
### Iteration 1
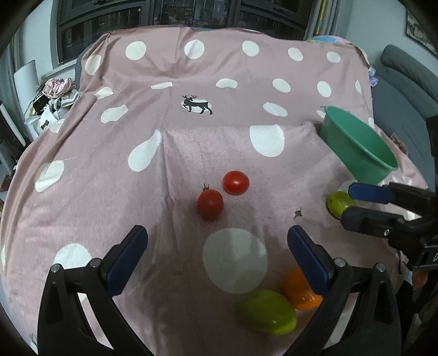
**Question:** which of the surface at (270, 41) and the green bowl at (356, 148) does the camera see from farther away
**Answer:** The surface at (270, 41).


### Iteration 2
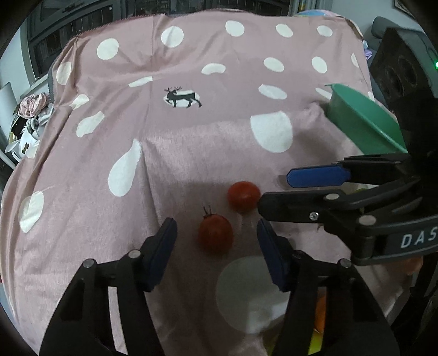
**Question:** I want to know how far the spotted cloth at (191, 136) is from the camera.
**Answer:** 18.0 cm.

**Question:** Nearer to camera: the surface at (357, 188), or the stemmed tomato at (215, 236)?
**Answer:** The stemmed tomato at (215, 236).


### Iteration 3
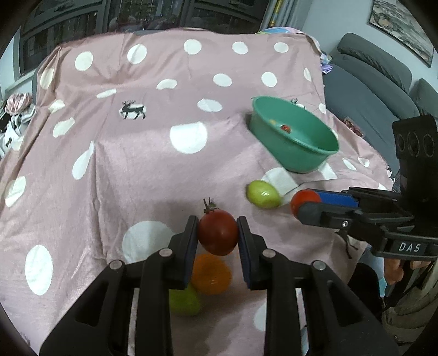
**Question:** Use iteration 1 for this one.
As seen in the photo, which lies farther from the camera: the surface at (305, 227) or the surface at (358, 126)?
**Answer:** The surface at (358, 126).

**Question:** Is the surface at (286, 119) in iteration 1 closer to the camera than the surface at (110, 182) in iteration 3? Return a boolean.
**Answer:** False

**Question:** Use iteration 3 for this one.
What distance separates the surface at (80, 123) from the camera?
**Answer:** 26.8 cm.

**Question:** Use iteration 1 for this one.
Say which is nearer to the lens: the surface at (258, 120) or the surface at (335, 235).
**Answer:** The surface at (335, 235).

